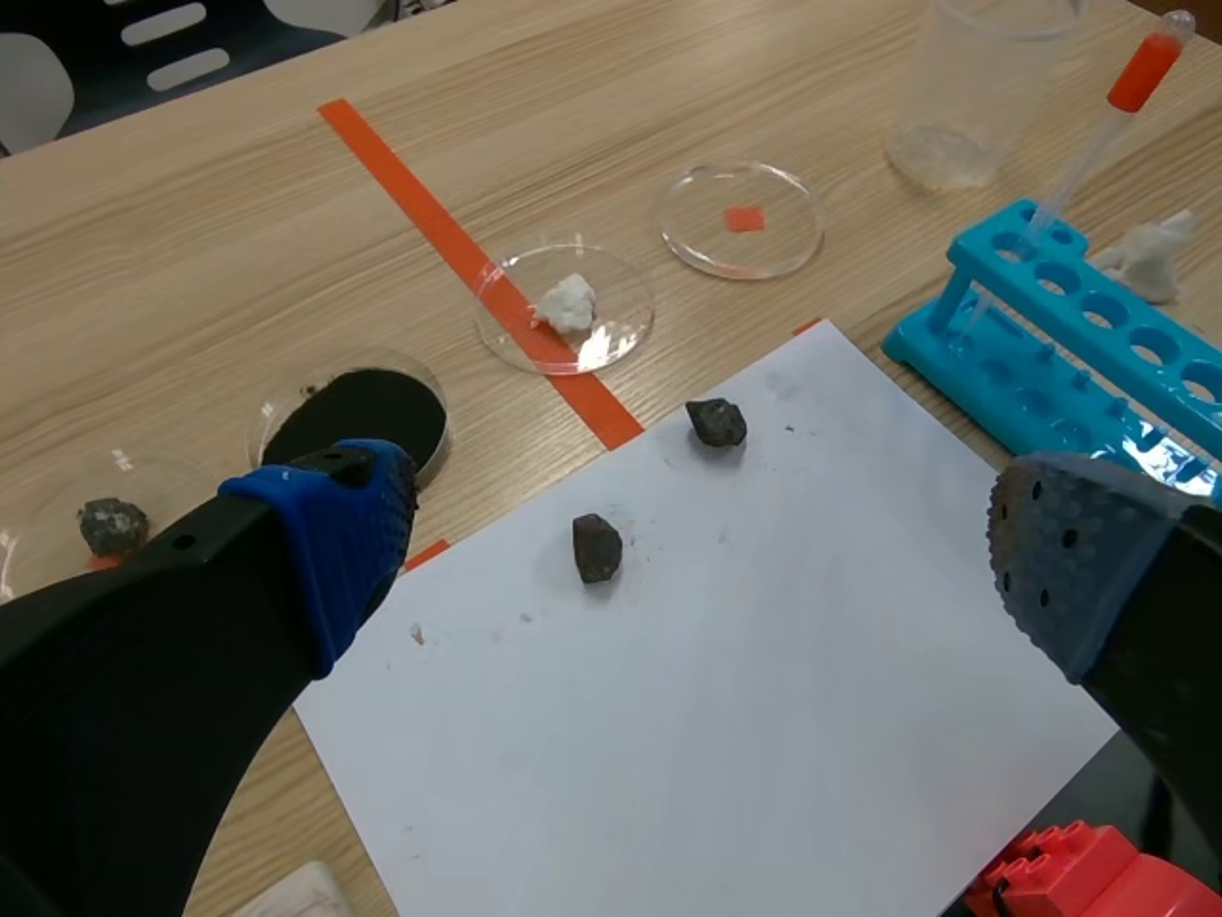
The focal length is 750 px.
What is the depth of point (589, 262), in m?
0.41
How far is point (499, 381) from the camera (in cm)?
36.2
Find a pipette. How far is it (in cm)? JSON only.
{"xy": [1108, 125], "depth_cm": 26.4}
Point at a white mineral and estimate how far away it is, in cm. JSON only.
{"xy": [568, 304], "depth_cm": 36.9}
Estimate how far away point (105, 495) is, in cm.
32.5
